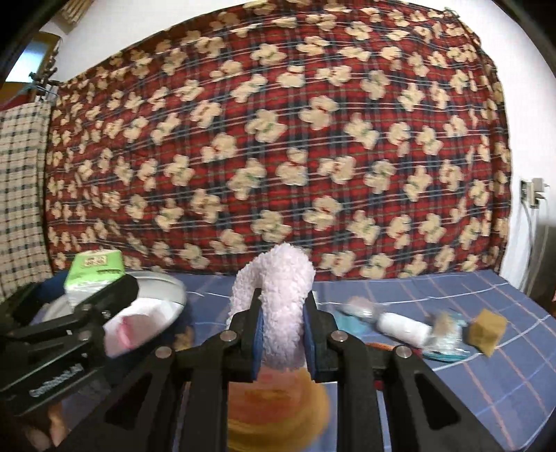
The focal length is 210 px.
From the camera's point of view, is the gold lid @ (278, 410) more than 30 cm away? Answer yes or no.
No.
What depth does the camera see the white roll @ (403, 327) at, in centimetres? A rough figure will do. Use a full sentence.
The white roll @ (403, 327) has a depth from the camera of 25 cm.
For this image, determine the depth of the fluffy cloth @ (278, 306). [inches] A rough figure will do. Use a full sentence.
The fluffy cloth @ (278, 306) has a depth from the camera of 4 in.
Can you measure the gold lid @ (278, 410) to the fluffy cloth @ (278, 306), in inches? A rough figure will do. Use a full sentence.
Taking depth into account, the gold lid @ (278, 410) and the fluffy cloth @ (278, 306) are 4 in apart.
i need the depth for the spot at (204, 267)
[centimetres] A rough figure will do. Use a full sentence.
From where the picture was taken, the spot at (204, 267) is about 49 cm away.
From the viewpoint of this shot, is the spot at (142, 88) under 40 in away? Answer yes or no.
Yes.
